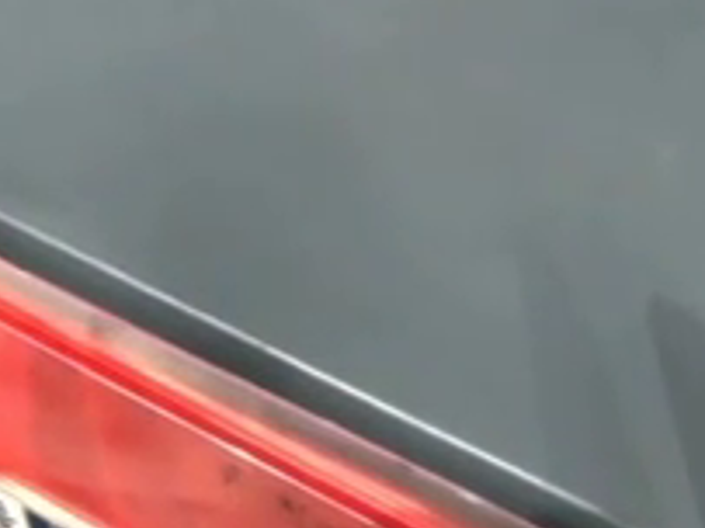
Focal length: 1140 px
In the actual world, the point at (x=529, y=453) is how far from the point at (x=703, y=19) in inches? A rough figure will do.
5

In the actual world, the point at (x=675, y=227) is how far from the point at (x=98, y=46) in inches? A rough figure will do.
5

In the actual world, the point at (x=147, y=57) is how far from the point at (x=703, y=67) in inches? A rough figure will do.
5

Distance of the point at (x=703, y=19) from the lens in inches? A rough figure will do.
10

Tell me the distance between the camera and the point at (x=675, y=227). (in inches) A rough figure will do.
9

Let me know the depth of the point at (x=46, y=85). (in inches) A rough figure will do.
9

how about the point at (x=147, y=57), is it farther than 4 inches from the camera
yes

